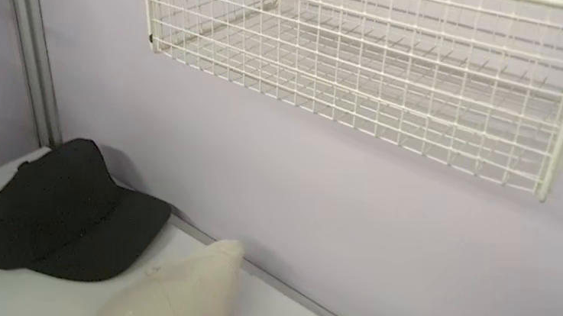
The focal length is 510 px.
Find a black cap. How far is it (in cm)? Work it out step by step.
Location: (64, 223)
Edges: (11, 178), (123, 271)
Apparent size = sqrt((123 - 11)^2 + (271 - 178)^2) = 146 px
Real size: about 17.5 cm
Distance from the camera = focal length * real size / apparent size = 510 * 17.5 / 146 = 61.1 cm
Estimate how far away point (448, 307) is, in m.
0.497
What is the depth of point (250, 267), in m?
0.653
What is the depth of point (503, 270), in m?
0.447
